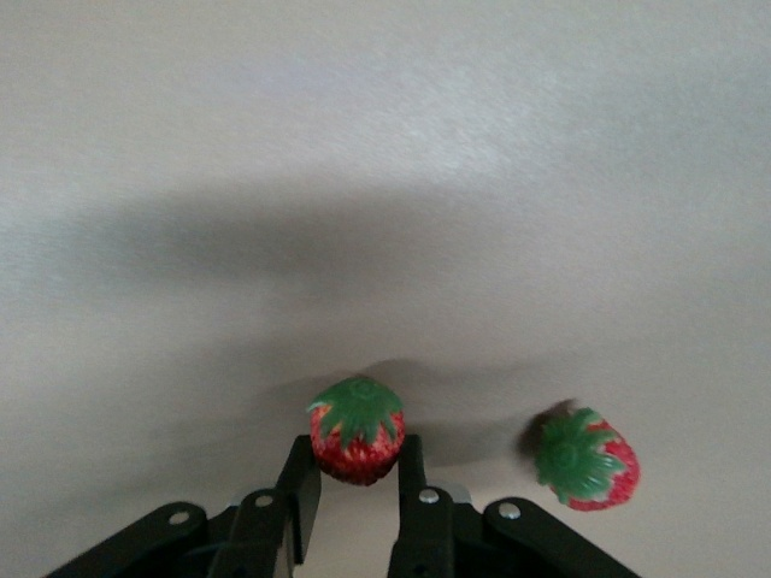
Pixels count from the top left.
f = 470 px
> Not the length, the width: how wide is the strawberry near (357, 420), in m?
About 0.028 metres, judging by the image.
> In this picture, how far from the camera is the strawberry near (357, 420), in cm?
Depth: 13.3 centimetres.
